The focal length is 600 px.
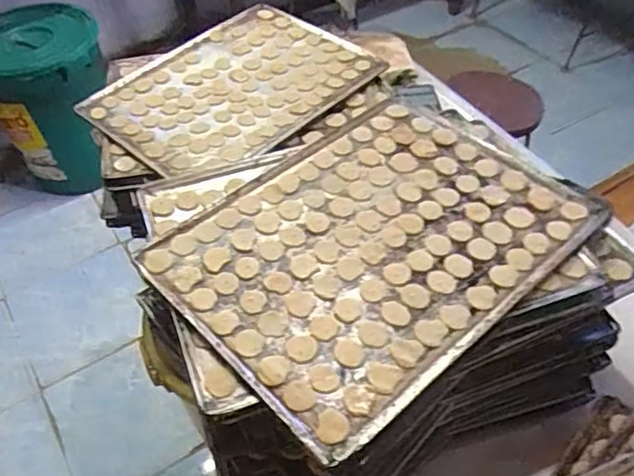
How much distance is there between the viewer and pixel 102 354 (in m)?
1.724

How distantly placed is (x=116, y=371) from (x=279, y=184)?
1161mm

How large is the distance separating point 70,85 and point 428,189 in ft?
5.206

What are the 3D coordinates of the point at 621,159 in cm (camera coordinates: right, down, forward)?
(120.2, -30.8, 244.6)

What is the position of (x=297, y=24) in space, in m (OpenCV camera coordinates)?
(-0.041, -0.428, 1.215)

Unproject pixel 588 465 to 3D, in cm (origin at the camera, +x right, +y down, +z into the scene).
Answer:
(28.8, 24.2, 64.5)

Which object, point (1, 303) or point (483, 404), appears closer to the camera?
point (483, 404)

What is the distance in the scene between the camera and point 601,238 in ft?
2.390

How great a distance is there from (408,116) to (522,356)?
0.354m

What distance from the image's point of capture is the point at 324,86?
1.039m

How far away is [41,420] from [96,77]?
3.609 feet

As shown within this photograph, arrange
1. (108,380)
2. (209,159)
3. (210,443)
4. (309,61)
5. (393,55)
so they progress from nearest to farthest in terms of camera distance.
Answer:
(210,443), (209,159), (309,61), (393,55), (108,380)

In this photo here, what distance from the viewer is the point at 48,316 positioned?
1.855 meters

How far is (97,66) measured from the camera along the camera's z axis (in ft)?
6.420

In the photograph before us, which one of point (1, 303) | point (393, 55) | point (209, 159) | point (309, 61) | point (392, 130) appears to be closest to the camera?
point (392, 130)

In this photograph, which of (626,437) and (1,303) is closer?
(626,437)

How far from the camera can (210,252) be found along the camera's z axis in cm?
65.8

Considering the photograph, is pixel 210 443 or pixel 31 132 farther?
pixel 31 132

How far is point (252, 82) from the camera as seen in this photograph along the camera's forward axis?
107.0cm

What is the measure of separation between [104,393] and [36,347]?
299mm

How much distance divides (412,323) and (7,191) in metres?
2.188

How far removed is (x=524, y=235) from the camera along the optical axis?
69.8 centimetres

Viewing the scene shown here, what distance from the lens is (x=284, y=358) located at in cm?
57.3
